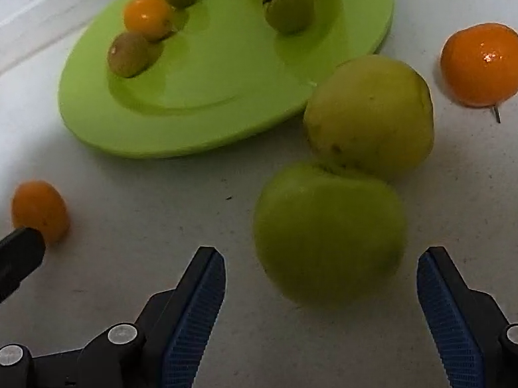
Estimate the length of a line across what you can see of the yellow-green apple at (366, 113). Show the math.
Actual size ≈ 4.7 cm
Opposite edges: (308, 100), (433, 129)
Size in the image = √((433 − 308)² + (129 − 100)²) = 128 px
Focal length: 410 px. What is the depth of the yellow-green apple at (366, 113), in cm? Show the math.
Distance = focal length × actual size ÷ size in the image = 410 × 4.7 ÷ 128 = 15.1 cm
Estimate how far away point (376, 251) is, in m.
0.112
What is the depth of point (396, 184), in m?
0.166
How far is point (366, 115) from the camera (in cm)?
13.9
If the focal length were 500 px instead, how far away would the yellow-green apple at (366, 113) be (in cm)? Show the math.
Distance = focal length × actual size ÷ size in the image = 500 × 4.7 ÷ 128 = 18.4 cm
